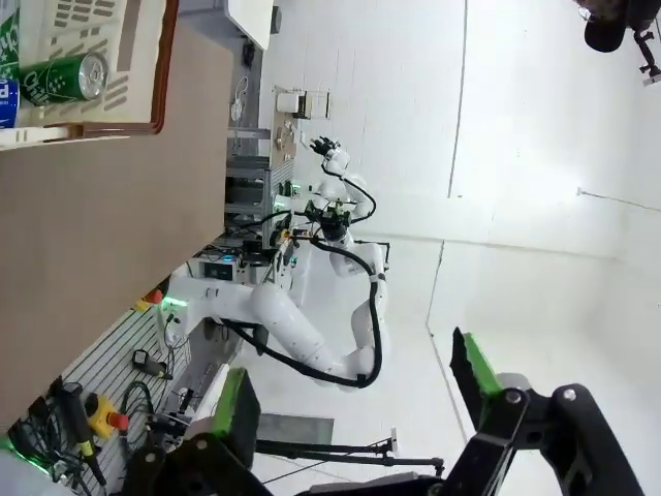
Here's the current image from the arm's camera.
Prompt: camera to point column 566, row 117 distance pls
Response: Approx. 3.553 m

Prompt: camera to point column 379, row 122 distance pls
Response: Approx. 4.032 m

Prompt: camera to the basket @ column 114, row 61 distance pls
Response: Approx. 0.321 m

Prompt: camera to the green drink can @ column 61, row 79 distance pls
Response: Approx. 0.269 m

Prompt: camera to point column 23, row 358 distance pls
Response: Approx. 0.360 m

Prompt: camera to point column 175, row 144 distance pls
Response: Approx. 0.776 m

